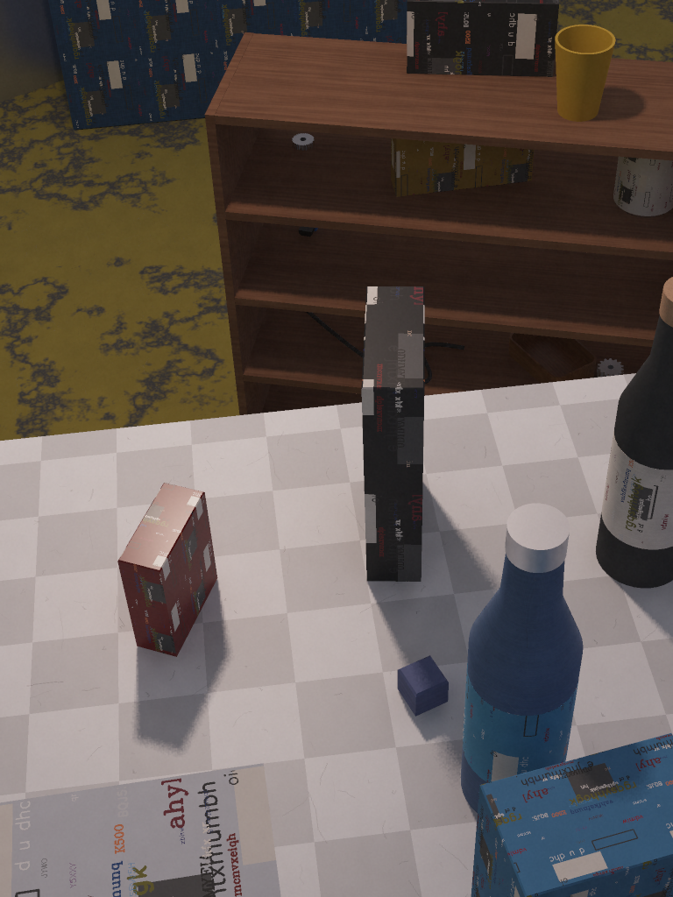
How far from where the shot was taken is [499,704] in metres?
0.719

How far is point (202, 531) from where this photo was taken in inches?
35.03

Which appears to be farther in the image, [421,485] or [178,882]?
[421,485]

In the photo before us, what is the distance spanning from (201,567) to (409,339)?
208mm

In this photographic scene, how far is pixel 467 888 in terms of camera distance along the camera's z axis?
774 mm

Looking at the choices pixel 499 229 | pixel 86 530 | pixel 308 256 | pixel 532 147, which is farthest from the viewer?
pixel 308 256

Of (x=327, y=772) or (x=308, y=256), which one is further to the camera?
(x=308, y=256)

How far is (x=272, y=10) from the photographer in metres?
2.682

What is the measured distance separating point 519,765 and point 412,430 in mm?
207

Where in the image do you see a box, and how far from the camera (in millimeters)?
[393,431], 830 millimeters

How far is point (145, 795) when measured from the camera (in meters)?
0.823

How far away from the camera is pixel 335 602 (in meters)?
0.922

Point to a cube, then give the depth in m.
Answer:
(422, 685), 0.844 m

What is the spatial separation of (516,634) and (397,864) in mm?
183

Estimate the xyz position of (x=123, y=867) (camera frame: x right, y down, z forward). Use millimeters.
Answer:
(-123, 242, 790)

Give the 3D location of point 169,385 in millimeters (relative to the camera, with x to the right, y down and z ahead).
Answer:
(-276, -103, 2263)

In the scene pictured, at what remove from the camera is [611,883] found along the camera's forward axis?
2.029ft

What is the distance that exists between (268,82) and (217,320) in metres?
0.796

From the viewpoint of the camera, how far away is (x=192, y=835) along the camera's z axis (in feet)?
2.636
